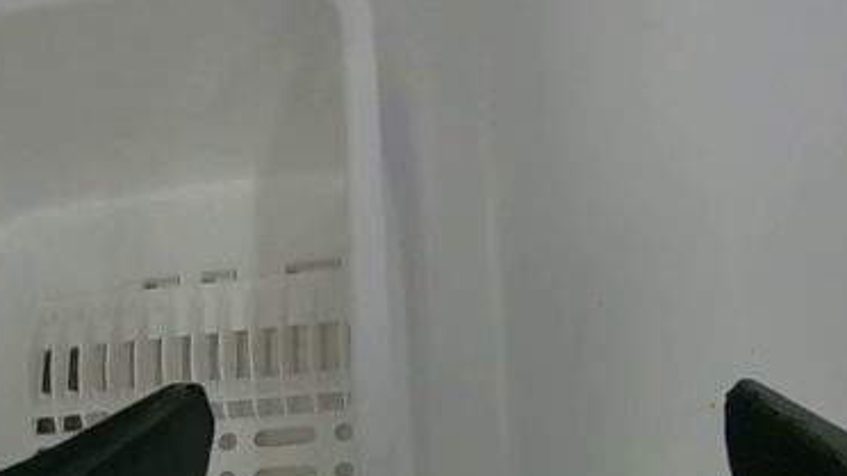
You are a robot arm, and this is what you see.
### Do I correct left or right to get aligned with the white basket at (14,210)?
Left.

### Robot, how far forward along the gripper's axis is the white basket at (14,210) from your fingertips? Roughly is fine.
Approx. 251 millimetres.

